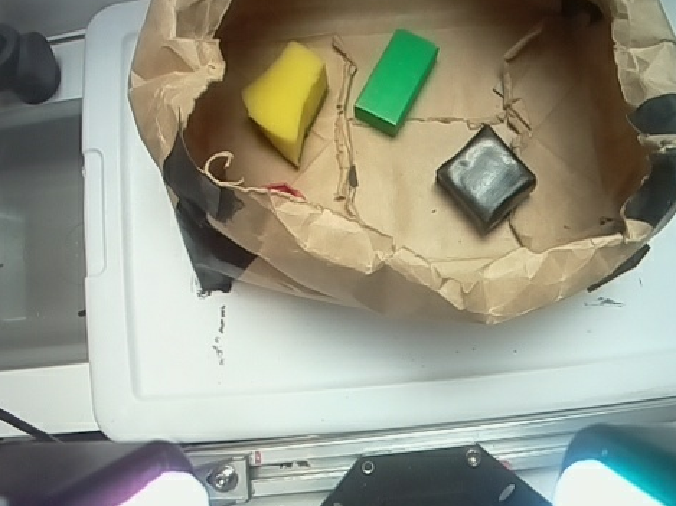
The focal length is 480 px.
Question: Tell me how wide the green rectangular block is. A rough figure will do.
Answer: Approximately 3 centimetres.

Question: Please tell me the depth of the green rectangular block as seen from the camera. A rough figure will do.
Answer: Approximately 29 centimetres.

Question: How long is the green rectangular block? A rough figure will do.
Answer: Approximately 6 centimetres.

